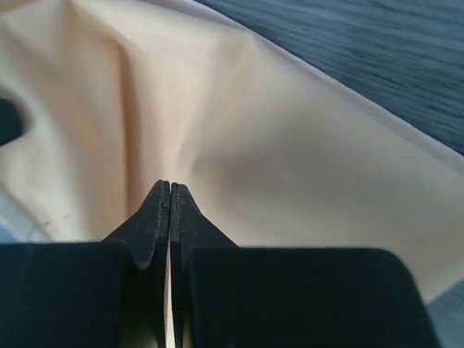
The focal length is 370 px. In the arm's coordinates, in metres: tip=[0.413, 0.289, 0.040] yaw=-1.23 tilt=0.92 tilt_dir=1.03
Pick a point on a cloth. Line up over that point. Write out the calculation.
Cloth: at (138, 87)
Going straight down, the gripper lands at: (197, 182)
Gap right in the image ≈ -0.029 m
Gap up in the image ≈ 0.041 m
Image right, in the arm's axes = (cos(yaw), sin(yaw)) = (cos(-1.23), sin(-1.23)) = (0.334, -0.942)
Image up, in the arm's axes = (-sin(yaw), cos(yaw)) = (0.942, 0.334)
Move = gap right × image right + gap up × image up = -0.029 × (0.334, -0.942) + 0.041 × (0.942, 0.334) = (0.029, 0.041) m
New position = tip + move = (0.413, 0.289) + (0.029, 0.041) = (0.442, 0.330) m
Length of the move = √(0.029² + 0.041²) = 0.050 m
Already lined up (within 0.02 m)? 0.050 ≥ 0.02, so no
